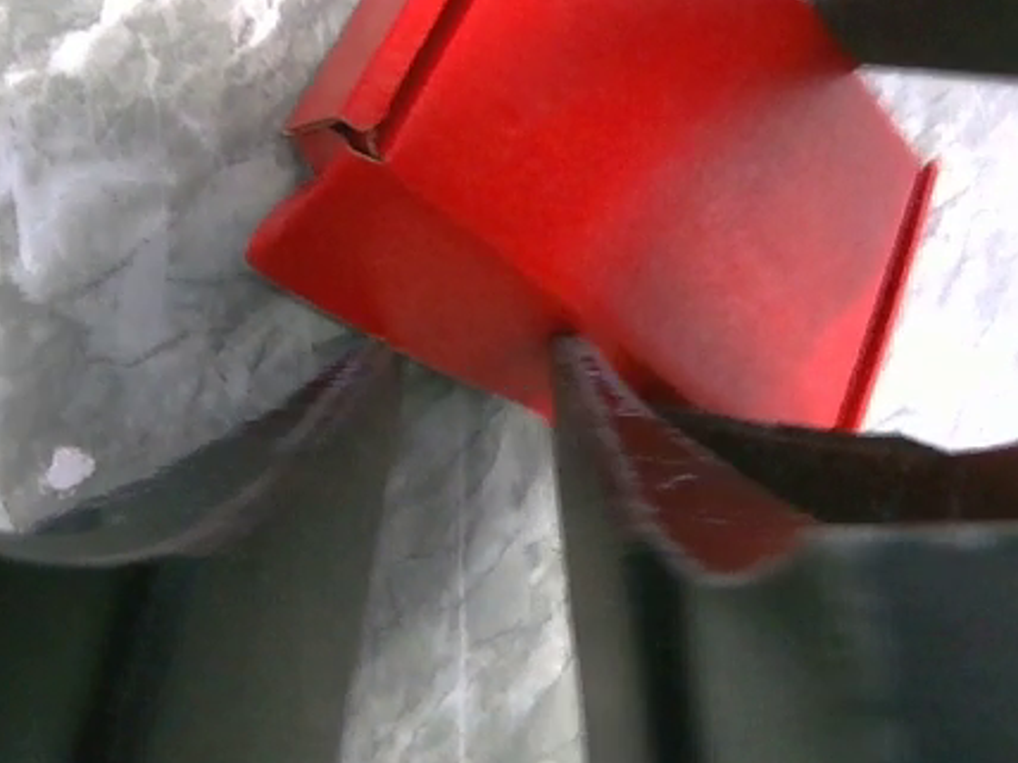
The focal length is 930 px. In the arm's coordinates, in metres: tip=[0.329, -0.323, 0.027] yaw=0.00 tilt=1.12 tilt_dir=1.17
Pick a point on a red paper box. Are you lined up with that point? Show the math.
Red paper box: at (581, 120)
Spot straight below the gripper: (464, 354)
Gap right in the picture ≈ 0.009 m
Gap up in the picture ≈ 0.036 m
Picture right, in the arm's axes = (cos(yaw), sin(yaw)) = (cos(0.00), sin(0.00)) = (1.000, 0.000)
Picture up, in the arm's axes = (-sin(yaw), cos(yaw)) = (0.000, 1.000)
Move = gap right × picture right + gap up × picture up = 0.009 × (1.000, 0.000) + 0.036 × (0.000, 1.000) = (0.009, 0.036) m
Target = tip + move = (0.329, -0.323) + (0.009, 0.036) = (0.338, -0.287) m
Distance to move = √(0.009² + 0.036²) = 0.037 m
Lined up (within 0.02 m)? 0.037 ≥ 0.02, so no
